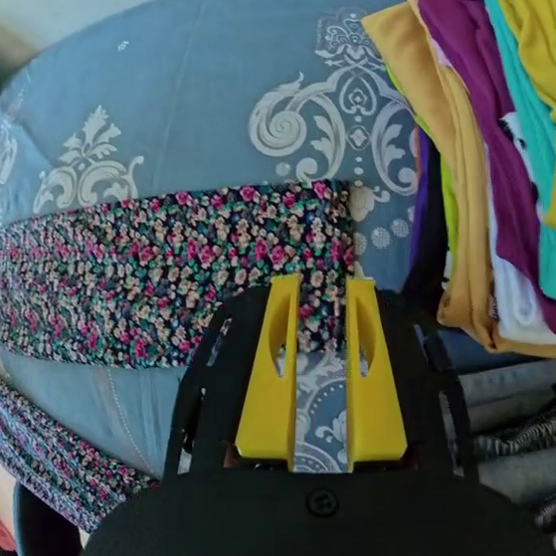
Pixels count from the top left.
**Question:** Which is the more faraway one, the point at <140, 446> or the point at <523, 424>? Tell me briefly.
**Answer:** The more distant is the point at <140, 446>.

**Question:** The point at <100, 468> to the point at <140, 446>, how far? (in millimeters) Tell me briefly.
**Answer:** Looks like 76 mm.

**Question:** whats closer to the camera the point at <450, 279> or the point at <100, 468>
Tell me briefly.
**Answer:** The point at <450, 279>, by the look of it.

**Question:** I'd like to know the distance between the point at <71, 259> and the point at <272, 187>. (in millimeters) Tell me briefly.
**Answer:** Around 235 mm.

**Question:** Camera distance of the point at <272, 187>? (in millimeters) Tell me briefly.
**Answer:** Estimated at 227 mm.

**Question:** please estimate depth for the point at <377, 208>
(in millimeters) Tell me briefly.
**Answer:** I'd say 209 mm.

